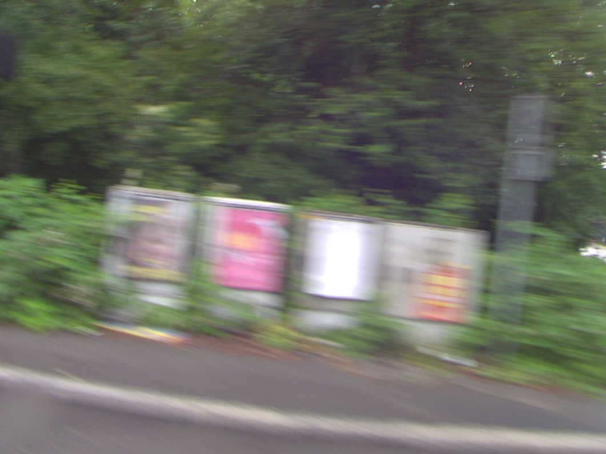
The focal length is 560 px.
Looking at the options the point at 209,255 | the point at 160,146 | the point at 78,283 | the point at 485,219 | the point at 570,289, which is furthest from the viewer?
the point at 485,219

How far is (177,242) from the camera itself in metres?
6.28

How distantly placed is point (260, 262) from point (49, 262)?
2090mm

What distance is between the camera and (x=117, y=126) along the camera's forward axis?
31.3 ft

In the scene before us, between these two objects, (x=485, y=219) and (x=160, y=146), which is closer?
(x=160, y=146)

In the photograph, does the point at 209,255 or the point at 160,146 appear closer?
the point at 209,255

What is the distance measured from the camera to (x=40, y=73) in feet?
30.5

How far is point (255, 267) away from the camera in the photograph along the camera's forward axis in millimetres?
6371

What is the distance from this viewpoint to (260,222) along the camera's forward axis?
6.34m

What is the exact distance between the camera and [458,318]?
258 inches

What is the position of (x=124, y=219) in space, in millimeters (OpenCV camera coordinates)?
(-1857, -82, 6106)

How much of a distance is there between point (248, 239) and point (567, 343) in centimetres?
371

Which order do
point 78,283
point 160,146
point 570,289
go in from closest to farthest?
point 78,283 → point 570,289 → point 160,146

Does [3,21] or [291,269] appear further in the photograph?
[3,21]

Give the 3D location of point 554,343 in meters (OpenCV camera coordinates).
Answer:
(2.90, 1.29, 6.31)

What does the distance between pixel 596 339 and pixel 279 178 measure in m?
5.72

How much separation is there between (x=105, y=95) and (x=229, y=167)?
2519mm

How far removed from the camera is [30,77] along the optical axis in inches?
368

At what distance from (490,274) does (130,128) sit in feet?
22.3

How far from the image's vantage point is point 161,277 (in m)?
6.23

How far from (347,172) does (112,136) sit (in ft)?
13.8

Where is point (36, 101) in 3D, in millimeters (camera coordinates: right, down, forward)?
(-3994, -1830, 8863)

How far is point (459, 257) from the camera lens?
6.51m
